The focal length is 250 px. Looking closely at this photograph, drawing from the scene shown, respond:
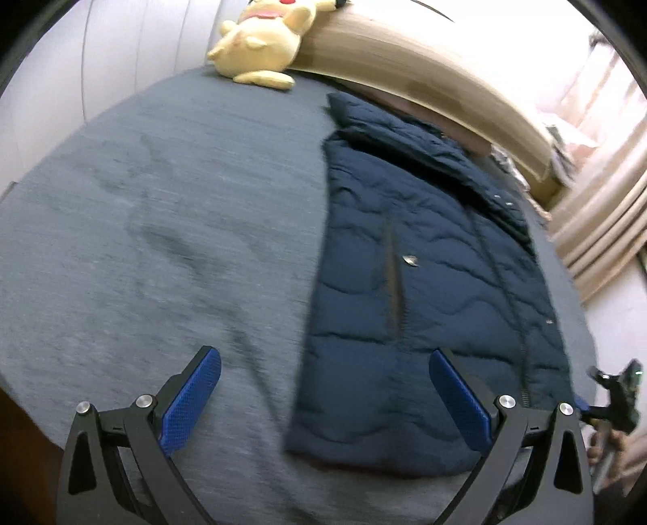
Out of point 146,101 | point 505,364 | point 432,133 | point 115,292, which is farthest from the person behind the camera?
point 432,133

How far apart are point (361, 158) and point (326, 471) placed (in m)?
0.31

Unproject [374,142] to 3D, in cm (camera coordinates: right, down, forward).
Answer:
(7.0, -18.7, 29.9)

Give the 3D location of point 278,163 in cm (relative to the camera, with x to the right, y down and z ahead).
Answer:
(-4.7, -12.1, 23.7)

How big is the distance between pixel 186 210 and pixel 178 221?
0.01 metres

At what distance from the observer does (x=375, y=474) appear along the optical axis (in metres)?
0.12

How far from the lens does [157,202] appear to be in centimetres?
16.3

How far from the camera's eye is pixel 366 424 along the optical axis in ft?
0.39

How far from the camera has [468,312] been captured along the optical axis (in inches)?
7.18

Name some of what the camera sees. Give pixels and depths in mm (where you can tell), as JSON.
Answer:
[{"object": "jacket", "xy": [424, 283], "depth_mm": 183}, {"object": "plush toy", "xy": [258, 45]}, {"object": "bed", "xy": [161, 242], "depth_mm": 146}]

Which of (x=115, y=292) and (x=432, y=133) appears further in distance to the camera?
(x=432, y=133)

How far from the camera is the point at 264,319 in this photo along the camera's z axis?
148 millimetres

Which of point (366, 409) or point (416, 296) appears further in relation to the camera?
point (416, 296)

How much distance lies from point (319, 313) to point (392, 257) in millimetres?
78

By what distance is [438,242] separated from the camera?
22.4 centimetres

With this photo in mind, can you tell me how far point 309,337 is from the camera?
0.15 metres

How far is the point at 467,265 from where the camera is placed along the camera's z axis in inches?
8.67

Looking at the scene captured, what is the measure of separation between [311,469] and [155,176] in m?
0.26
